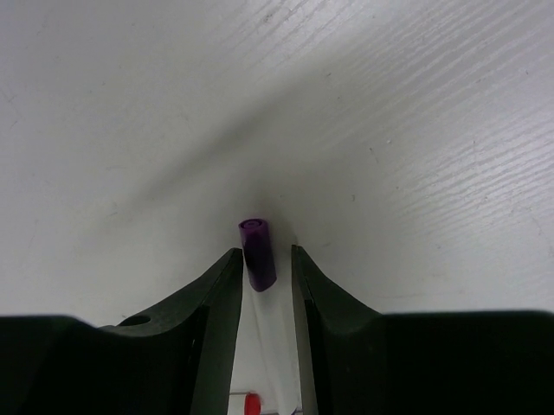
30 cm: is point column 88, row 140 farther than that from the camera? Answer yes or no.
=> No.
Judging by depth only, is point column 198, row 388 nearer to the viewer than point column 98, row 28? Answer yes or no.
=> Yes.
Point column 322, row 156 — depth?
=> Approx. 13.3 cm.
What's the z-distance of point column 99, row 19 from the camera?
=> Approx. 12.3 cm.
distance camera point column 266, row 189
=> Approx. 14.2 cm.
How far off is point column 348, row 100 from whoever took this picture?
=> Approx. 12.2 cm.
